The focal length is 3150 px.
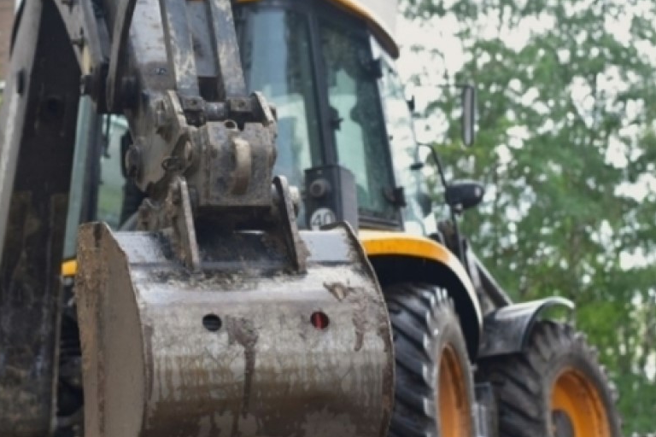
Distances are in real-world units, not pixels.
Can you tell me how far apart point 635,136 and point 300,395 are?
3941 cm

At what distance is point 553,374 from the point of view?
18.7m

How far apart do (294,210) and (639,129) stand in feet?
127

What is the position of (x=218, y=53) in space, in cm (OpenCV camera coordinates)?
(-31, -47, 905)

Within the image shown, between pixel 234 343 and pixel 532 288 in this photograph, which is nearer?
pixel 234 343

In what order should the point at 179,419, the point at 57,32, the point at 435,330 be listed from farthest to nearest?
the point at 435,330 > the point at 57,32 > the point at 179,419

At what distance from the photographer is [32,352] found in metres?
14.6

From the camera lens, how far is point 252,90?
16077 millimetres

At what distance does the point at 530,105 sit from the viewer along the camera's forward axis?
152 feet

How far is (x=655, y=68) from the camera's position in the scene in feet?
153

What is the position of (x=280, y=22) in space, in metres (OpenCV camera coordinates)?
(-0.25, -1.03, 16.52)

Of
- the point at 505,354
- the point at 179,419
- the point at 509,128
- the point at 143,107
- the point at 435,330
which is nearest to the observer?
the point at 179,419

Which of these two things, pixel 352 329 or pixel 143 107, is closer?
pixel 352 329

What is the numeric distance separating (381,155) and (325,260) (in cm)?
942

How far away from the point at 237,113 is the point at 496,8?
40664mm

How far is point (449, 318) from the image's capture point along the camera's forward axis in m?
16.0

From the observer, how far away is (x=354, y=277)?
800cm

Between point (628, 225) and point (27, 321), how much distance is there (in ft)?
106

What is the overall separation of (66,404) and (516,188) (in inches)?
1169

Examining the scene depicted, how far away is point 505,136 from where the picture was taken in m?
43.9

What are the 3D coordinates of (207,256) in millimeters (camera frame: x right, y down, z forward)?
(-306, 96, 7972)

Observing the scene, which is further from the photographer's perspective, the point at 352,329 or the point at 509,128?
the point at 509,128

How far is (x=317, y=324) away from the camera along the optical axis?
25.0ft
